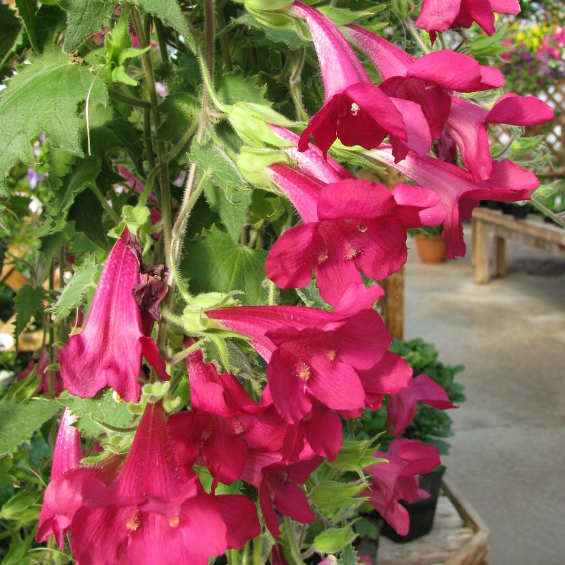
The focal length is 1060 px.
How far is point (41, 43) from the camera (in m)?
0.42
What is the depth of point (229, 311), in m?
0.36
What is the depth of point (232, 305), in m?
0.36
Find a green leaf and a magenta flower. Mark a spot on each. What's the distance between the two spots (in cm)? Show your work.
Green leaf: at (225, 266), depth: about 42.9 cm
Magenta flower: at (312, 351), depth: about 34.4 cm
Offset across the image: about 4.4 cm
Depth offset = 42.9 - 34.4 = 8.5 cm
Distance = sqrt(offset across the image^2 + depth offset^2) = sqrt(4.4^2 + 8.5^2) = 9.6 cm
